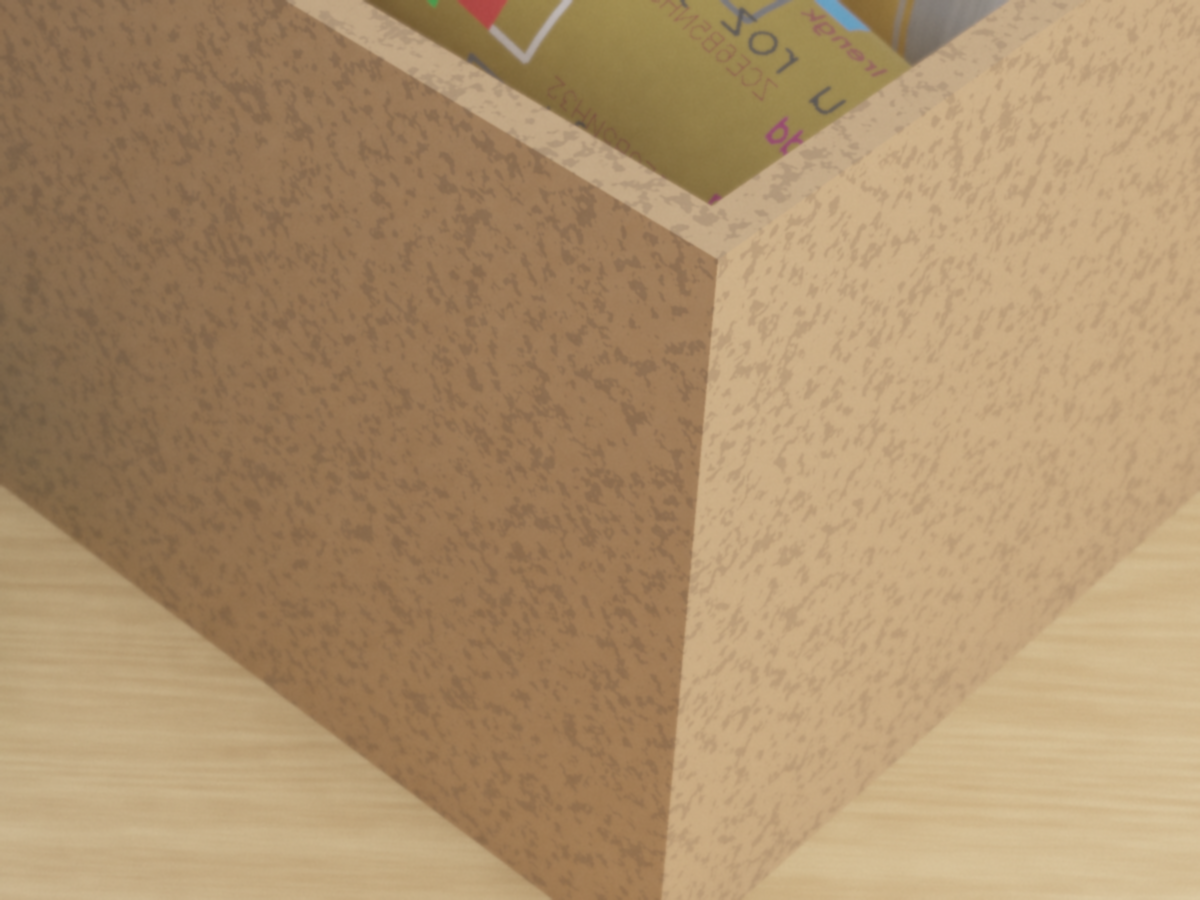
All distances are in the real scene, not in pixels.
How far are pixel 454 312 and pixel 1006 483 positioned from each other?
12.7 centimetres

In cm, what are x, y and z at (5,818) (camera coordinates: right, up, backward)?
(-11.2, -6.9, -57.8)

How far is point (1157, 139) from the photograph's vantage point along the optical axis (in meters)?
0.54

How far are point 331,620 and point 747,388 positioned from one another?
0.14 metres

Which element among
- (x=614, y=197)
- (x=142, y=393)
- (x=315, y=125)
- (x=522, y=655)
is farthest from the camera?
(x=142, y=393)

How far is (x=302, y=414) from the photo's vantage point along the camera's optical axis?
54.3cm

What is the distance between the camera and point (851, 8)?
2.162 feet

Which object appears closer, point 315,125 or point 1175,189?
point 315,125

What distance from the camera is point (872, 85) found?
565 millimetres

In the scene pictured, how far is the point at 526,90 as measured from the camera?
0.58 m

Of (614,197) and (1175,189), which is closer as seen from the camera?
(614,197)

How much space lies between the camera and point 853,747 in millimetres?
576

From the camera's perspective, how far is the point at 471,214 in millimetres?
477

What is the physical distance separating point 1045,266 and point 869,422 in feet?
0.16

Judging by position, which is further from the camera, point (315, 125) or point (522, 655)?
point (522, 655)

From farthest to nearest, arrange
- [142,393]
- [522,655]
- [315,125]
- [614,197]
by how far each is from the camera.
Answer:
[142,393], [522,655], [315,125], [614,197]

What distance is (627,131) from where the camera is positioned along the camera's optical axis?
56.8 cm

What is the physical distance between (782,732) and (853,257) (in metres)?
0.11

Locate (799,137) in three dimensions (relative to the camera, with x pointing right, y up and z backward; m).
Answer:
(0.036, 0.057, -0.557)

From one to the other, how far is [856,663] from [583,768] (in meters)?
0.06

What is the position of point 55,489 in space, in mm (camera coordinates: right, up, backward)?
(-111, -8, -625)

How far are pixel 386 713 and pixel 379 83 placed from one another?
5.79 inches

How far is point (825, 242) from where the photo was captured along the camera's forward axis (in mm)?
463
